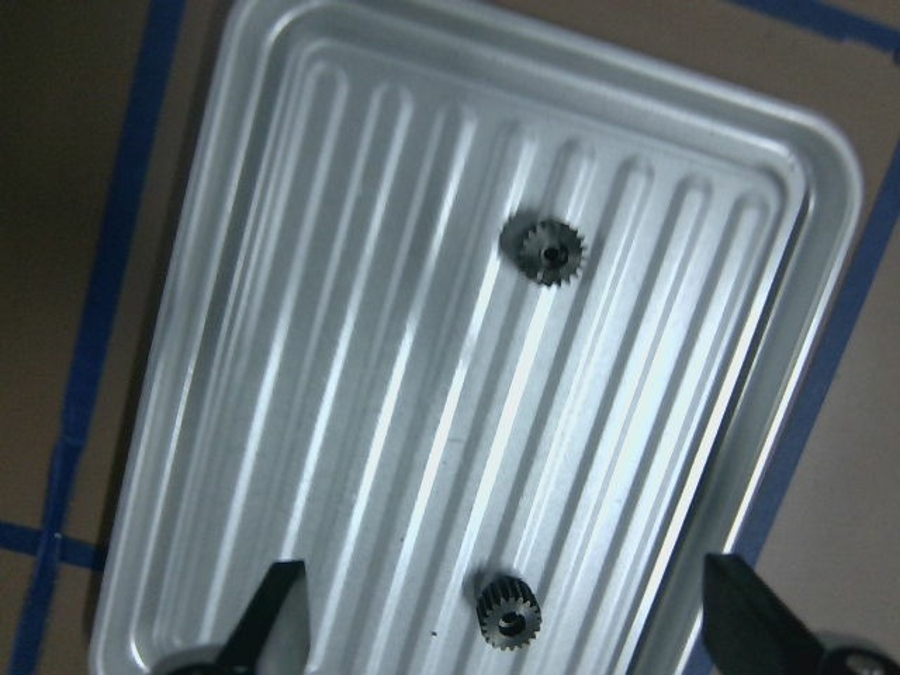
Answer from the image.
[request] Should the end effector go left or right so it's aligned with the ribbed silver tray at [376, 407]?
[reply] The answer is left.
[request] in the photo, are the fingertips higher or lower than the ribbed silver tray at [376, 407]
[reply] In the photo, the fingertips appear lower than the ribbed silver tray at [376, 407].
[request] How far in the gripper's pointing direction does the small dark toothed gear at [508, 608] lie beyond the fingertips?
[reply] The small dark toothed gear at [508, 608] is 6.0 cm ahead.
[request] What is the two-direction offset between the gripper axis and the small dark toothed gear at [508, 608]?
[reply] The sideways and vertical offset from the gripper's axis to the small dark toothed gear at [508, 608] is 0.7 cm to the right and 4.2 cm down.
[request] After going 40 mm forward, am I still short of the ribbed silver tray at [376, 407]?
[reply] yep
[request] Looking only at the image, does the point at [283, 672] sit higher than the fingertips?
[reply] Nope.
